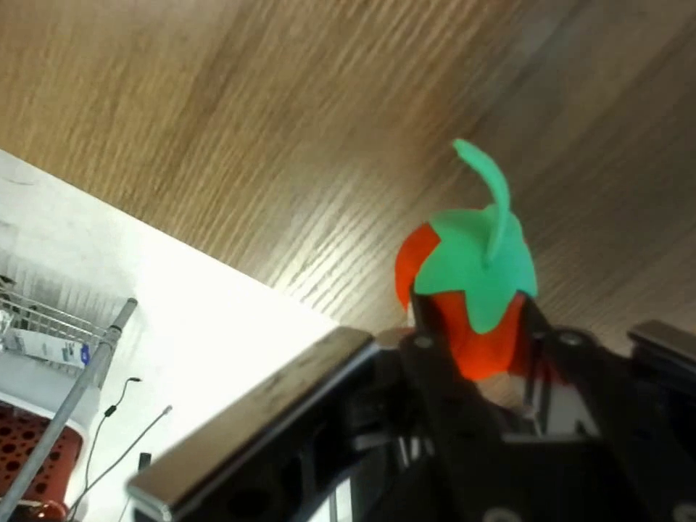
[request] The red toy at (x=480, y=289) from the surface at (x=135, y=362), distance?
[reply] 147.2 centimeters
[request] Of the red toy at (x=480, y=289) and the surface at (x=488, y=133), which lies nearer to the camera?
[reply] the red toy at (x=480, y=289)
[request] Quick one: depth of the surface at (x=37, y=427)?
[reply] 115.6 centimeters
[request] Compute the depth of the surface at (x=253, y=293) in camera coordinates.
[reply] 130.7 centimeters
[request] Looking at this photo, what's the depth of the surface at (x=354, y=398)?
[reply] 11.9 centimeters
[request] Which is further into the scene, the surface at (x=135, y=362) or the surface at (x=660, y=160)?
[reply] the surface at (x=135, y=362)
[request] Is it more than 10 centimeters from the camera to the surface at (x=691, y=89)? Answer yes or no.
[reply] yes
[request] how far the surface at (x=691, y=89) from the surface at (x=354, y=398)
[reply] 14.8 centimeters
